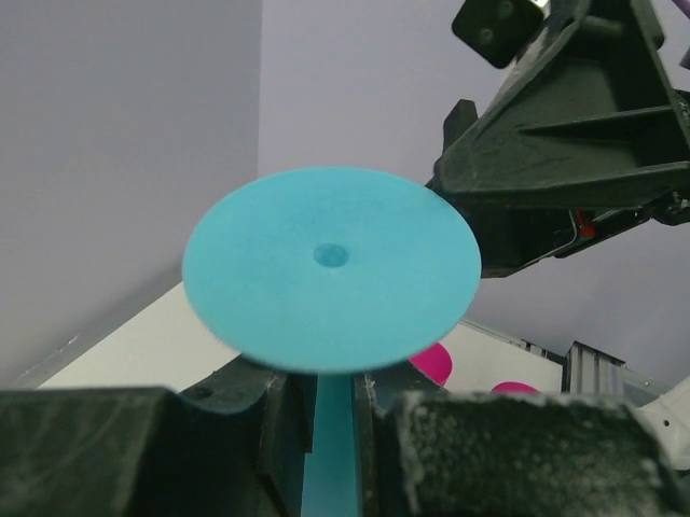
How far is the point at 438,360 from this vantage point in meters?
0.52

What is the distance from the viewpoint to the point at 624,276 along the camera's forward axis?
0.71 meters

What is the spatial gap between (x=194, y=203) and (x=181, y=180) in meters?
0.06

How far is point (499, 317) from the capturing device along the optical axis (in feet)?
2.77

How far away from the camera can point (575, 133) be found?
0.456 feet

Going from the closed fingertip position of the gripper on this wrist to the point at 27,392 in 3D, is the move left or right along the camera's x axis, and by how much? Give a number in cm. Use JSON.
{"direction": "left", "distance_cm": 2.2}

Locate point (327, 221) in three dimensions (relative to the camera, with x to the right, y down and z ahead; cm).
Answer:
(-0.6, -1.1, 11.7)

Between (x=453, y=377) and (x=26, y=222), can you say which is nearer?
(x=26, y=222)

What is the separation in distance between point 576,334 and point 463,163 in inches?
31.16

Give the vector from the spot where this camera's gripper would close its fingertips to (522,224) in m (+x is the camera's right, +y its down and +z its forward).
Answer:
(0.087, -0.035, 0.053)

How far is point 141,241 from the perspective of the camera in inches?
27.97

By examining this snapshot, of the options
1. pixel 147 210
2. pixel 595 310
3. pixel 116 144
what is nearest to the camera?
pixel 116 144

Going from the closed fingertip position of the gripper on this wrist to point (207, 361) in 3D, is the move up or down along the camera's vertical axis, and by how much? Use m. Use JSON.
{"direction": "down", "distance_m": 0.139}

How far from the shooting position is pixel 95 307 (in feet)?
2.20

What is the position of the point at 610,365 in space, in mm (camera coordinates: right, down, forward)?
(492, 194, 788)

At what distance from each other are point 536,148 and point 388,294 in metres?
0.08

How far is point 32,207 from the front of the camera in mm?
517

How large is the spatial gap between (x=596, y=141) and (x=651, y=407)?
0.47m

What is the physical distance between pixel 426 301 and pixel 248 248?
0.05m

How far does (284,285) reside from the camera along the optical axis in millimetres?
101

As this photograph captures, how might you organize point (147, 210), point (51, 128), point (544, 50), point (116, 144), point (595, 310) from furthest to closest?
point (595, 310), point (147, 210), point (116, 144), point (51, 128), point (544, 50)

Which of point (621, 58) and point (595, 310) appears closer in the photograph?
point (621, 58)

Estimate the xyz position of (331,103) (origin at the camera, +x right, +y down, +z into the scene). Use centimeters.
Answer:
(-3.4, -30.0, 79.6)

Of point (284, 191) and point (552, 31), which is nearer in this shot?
point (284, 191)

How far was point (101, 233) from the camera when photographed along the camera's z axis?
0.63m

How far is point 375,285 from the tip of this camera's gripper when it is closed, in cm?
5.0

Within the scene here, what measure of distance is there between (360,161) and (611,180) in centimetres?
72.3
